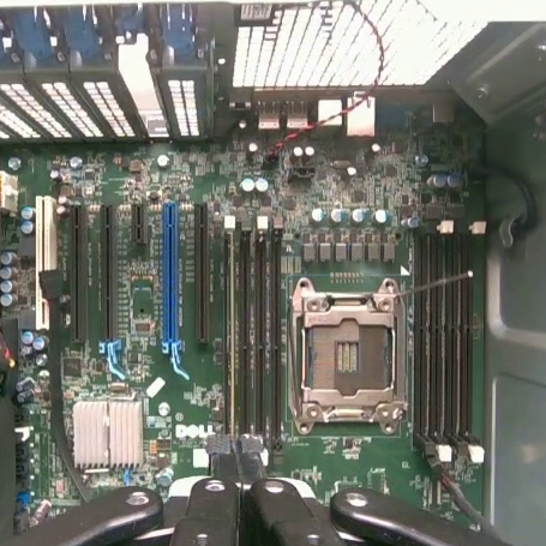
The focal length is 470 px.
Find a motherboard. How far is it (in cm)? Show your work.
Pixel: (244, 270)
Edge pixels: (7, 313), (483, 313)
Size in the image = 483 - 7 = 476 px
Physical size ≈ 31.6 cm
Distance = focal length × physical size / size in the image = 470 × 31.6 / 476 = 31.2 cm
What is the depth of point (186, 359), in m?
0.315
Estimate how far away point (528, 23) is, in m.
0.179
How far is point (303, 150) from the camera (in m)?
0.301
